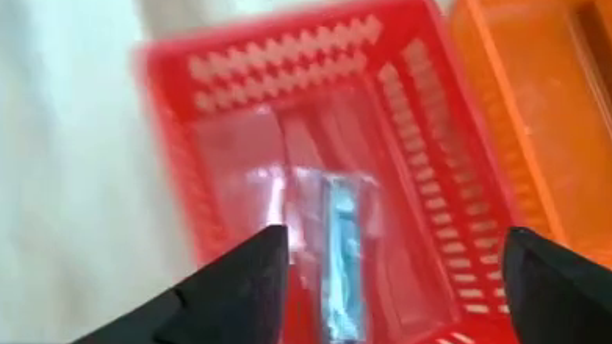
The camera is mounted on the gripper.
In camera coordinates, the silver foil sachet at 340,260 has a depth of 21.7 centimetres.
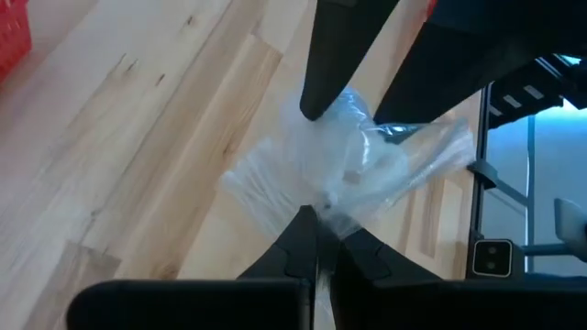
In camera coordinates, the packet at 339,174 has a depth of 11.3 centimetres.
